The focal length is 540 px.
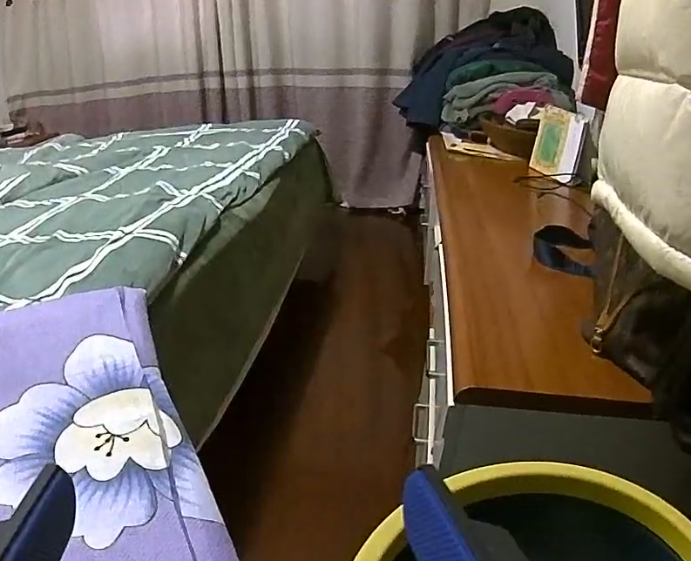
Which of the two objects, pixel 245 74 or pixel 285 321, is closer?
pixel 285 321

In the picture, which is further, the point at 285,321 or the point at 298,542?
the point at 285,321

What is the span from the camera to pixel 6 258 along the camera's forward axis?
861mm

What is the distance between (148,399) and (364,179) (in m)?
2.687

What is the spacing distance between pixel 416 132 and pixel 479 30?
709 millimetres

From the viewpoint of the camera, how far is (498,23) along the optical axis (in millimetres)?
2417

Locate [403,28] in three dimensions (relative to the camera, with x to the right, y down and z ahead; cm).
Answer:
(34.9, -131.3, 258.2)

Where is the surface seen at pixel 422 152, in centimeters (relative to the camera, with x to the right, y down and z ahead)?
(35.7, -57.7, 236.0)

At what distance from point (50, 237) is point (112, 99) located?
2.273 m

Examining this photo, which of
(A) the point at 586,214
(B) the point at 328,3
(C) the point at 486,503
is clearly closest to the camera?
(C) the point at 486,503

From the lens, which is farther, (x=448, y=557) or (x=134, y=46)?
(x=134, y=46)

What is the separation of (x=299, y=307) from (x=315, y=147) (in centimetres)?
62.2

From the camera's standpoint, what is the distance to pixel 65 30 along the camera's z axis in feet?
8.859

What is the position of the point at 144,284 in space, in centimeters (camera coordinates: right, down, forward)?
(-31.3, 0.3, 79.8)

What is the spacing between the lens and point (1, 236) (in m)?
0.997

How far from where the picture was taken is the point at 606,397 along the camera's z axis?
0.562 meters

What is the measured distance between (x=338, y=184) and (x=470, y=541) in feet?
9.303

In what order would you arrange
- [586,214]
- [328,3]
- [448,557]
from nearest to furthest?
[448,557] → [586,214] → [328,3]

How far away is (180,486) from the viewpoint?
0.699 ft

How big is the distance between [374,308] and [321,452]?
79.5 centimetres

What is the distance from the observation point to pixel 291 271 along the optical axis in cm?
162.2

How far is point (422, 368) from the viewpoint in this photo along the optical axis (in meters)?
1.683

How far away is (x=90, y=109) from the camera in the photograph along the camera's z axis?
9.455ft
